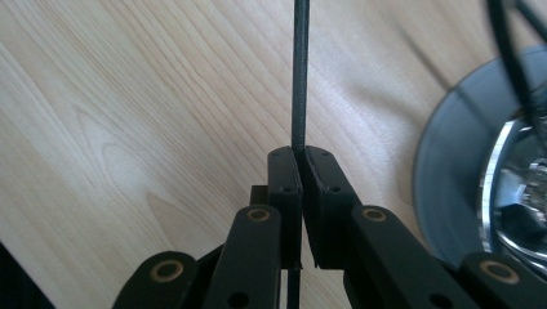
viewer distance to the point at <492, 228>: 12 centimeters
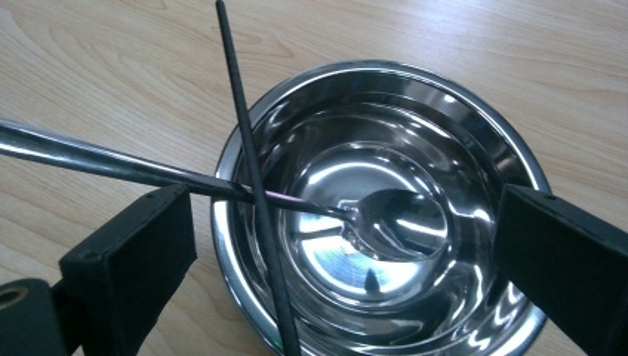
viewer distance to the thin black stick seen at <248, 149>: 13 centimeters
